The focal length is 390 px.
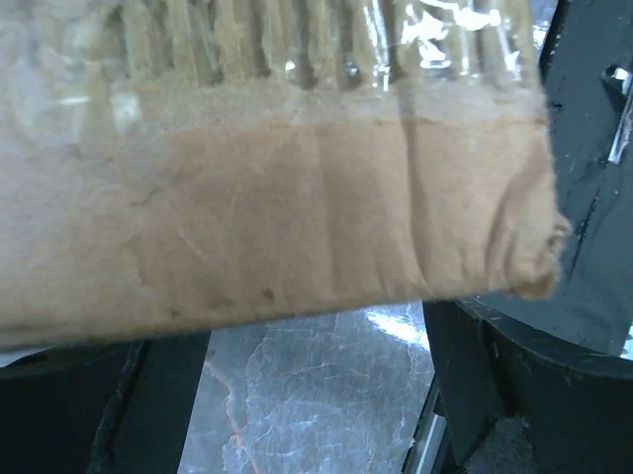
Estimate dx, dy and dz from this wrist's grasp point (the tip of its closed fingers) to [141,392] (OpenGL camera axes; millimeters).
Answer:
(-41, -18, 58)

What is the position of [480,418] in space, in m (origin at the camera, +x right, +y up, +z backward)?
(0.040, -0.045, -0.096)

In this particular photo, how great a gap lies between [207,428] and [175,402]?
190 millimetres

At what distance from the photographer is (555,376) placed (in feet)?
0.21

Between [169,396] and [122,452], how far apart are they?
2.5cm

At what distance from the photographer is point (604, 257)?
0.903 feet

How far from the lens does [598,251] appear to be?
0.28 m

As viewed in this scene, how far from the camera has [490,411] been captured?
9.1 cm

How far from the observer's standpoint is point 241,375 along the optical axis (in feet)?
0.90

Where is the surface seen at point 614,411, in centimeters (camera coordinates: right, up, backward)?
(4.0, -2.3, -5.2)

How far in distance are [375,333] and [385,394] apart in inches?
1.78

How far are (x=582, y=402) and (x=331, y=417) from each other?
0.24 meters

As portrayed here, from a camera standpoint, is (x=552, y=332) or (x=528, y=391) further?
(x=552, y=332)

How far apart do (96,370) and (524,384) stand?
0.272ft

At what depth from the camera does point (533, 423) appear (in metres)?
0.07

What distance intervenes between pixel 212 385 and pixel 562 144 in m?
0.30

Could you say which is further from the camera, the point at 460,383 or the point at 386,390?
the point at 386,390

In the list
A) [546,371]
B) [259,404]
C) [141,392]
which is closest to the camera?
[546,371]

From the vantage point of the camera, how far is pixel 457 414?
113mm

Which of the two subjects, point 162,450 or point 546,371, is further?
point 162,450

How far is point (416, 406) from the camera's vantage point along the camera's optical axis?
278 mm

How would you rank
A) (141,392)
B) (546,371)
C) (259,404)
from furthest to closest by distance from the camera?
(259,404) > (141,392) > (546,371)

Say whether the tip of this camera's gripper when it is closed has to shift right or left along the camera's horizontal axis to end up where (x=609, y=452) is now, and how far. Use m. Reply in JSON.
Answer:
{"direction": "right", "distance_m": 0.044}

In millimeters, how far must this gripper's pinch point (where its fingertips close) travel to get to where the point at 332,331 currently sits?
134

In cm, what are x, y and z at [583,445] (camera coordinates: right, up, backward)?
(4.1, -3.3, -6.1)

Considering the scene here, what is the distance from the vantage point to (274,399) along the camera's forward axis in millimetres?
275

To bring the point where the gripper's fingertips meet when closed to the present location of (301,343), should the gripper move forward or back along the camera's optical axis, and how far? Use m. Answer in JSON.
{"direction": "forward", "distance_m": 0.125}
